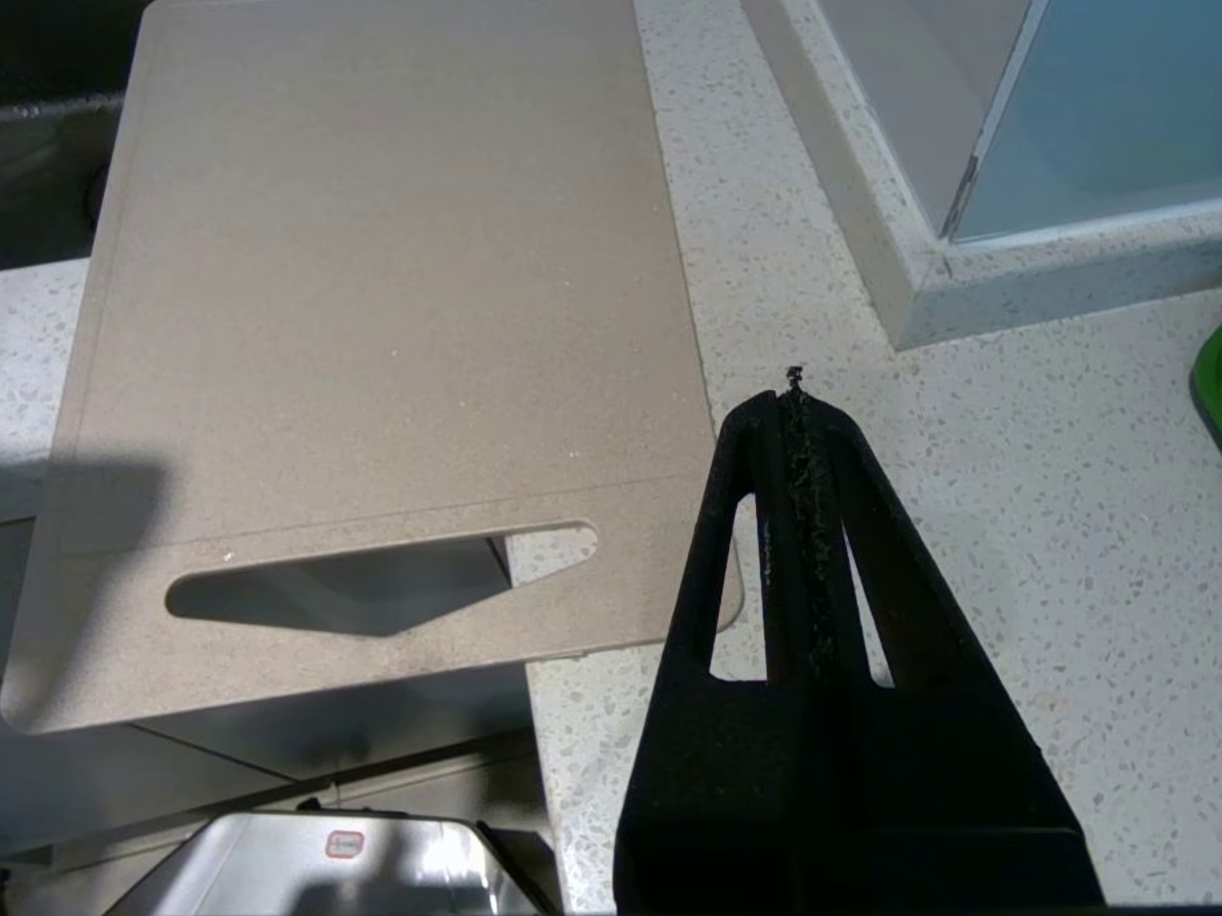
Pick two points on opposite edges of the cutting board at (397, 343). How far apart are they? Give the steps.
Physical size ≈ 25.0 cm
Edges: (69, 366), (691, 324)
Size in the image = √((691 − 69)² + (366 − 324)²) = 623 px
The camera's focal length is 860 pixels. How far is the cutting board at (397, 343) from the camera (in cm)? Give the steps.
Depth = focal length × physical size ÷ size in the image = 860 × 25.0 ÷ 623 = 34.5 cm
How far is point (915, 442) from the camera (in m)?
0.328
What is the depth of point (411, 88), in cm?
41.9
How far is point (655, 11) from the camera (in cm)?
45.4
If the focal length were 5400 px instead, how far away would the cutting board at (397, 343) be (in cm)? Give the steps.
Depth = focal length × physical size ÷ size in the image = 5400 × 25.0 ÷ 623 = 216.7 cm
